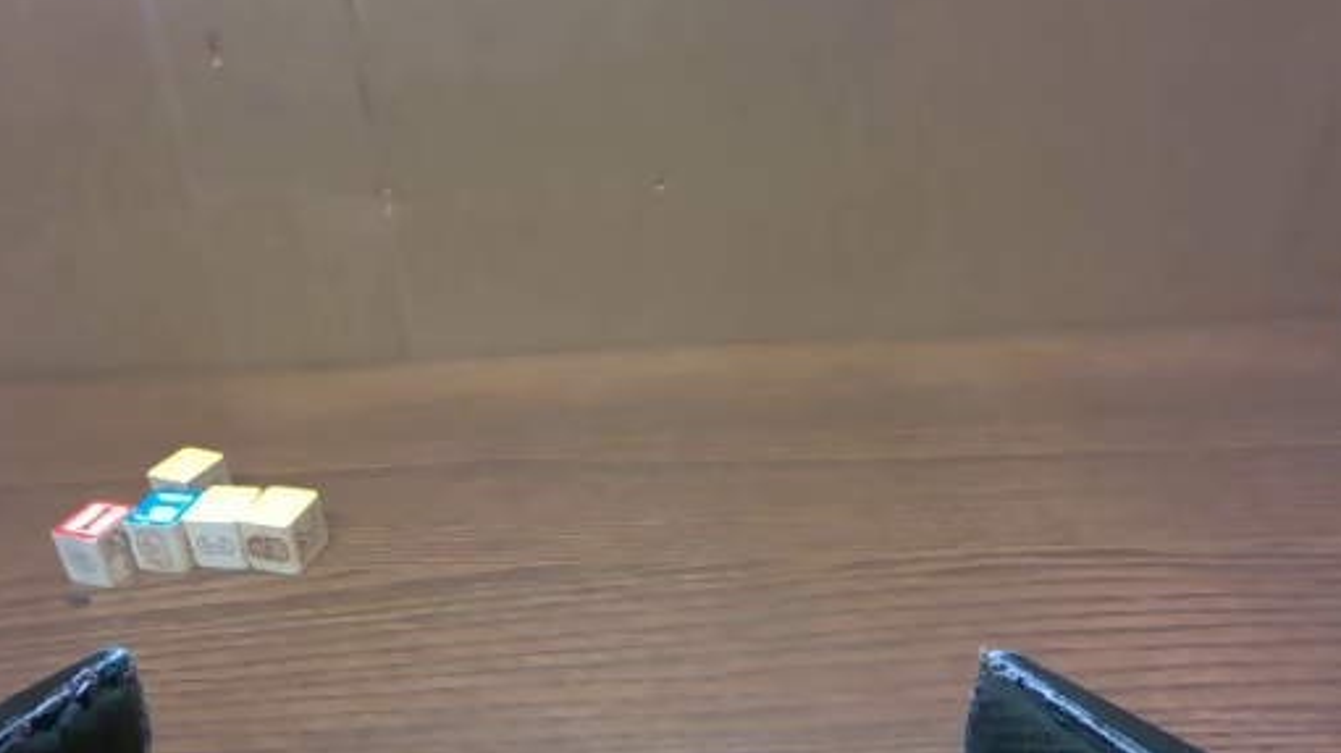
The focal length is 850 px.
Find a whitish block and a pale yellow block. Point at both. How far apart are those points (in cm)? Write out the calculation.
Whitish block: at (90, 536), depth ≈ 41.3 cm
Pale yellow block: at (282, 520), depth ≈ 41.3 cm
Gap in the image plane ≈ 9.5 cm
Depth gap = 41.3 − 41.3 = 0.0 cm
Straight-line distance = √(gap in the image plane² + depth gap²) = √(9.5² + 0.0²) = 9.5 cm
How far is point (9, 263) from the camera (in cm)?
65.1
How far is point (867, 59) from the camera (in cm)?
53.0
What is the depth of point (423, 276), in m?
0.622
